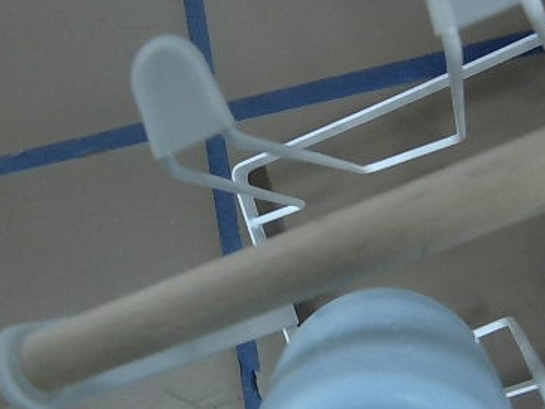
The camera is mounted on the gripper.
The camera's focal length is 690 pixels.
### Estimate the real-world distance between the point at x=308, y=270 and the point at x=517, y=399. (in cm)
18.7 cm

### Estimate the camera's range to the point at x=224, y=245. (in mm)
327 mm

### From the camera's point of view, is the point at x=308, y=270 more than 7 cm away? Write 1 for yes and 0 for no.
1

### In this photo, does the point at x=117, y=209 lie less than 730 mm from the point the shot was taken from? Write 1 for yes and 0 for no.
1

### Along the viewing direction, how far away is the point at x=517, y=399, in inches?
10.8 in

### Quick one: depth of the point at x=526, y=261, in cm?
27.6 cm

